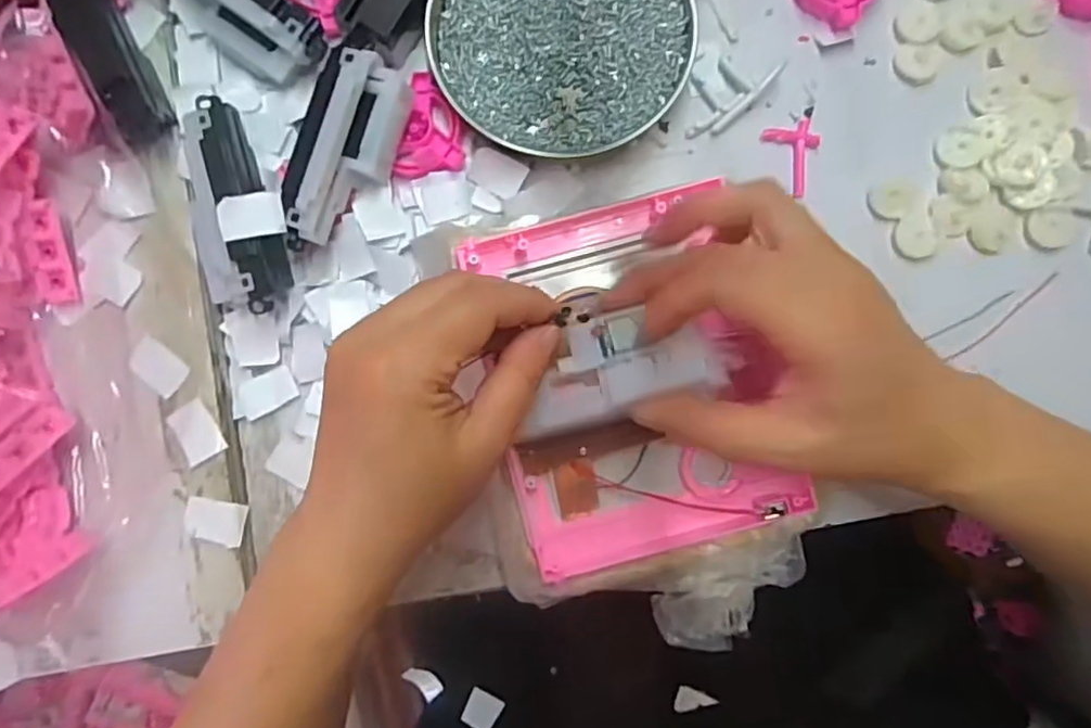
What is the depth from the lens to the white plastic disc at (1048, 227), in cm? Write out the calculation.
Edge pixels: (1022, 227), (1080, 227)
Actual size across the view ~ 3.0 cm
Size in the image = 1080 - 1022 = 58 px
Focal length ~ 650 px
Distance = focal length * actual size / size in the image = 650 * 3.0 / 58 = 33.6 cm
